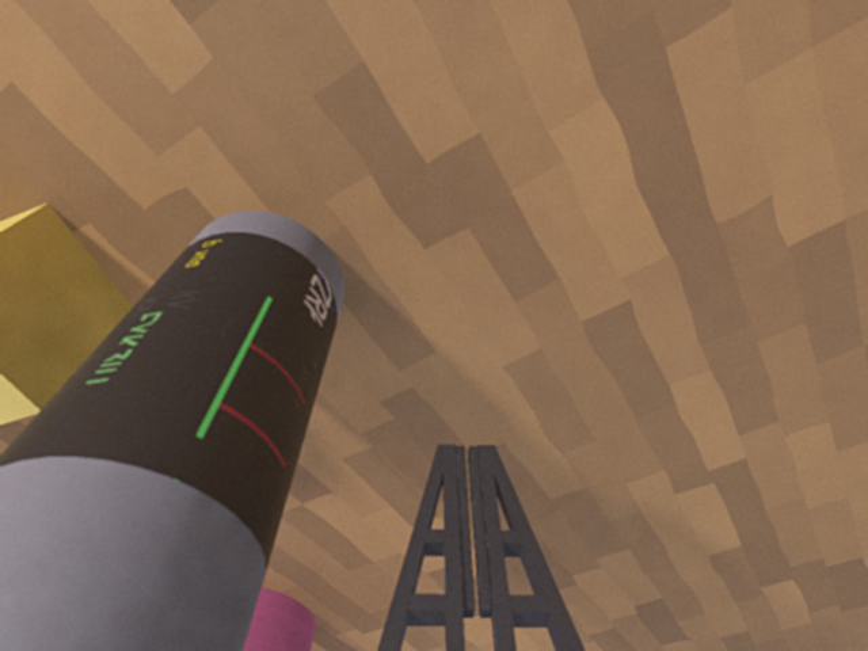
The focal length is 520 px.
**Question:** The bottle at column 171, row 452 left of the gripper? (Y/N)
**Answer:** Y.

**Question:** I need to know whether point column 324, row 426 is less than 5.4 in from the hand's fingertips. (Y/N)
**Answer:** Y.

**Question:** gripper pushed 1 in where it points... still short of point column 4, row 328? (Y/N)
**Answer:** N.

**Question:** What is the projected distance from the fingertips to point column 375, row 360 along the approach direction?
**Answer:** 2.1 in.

**Question:** Operator check: point column 4, row 328 left or right of TCP?
**Answer:** Left.

**Question:** What's the vertical misalignment between the gripper heading and point column 4, row 328, seen in the wrist cam?
**Answer:** 1.2 in up.

**Question:** Point column 375, row 360: left or right of the hand?
**Answer:** Left.

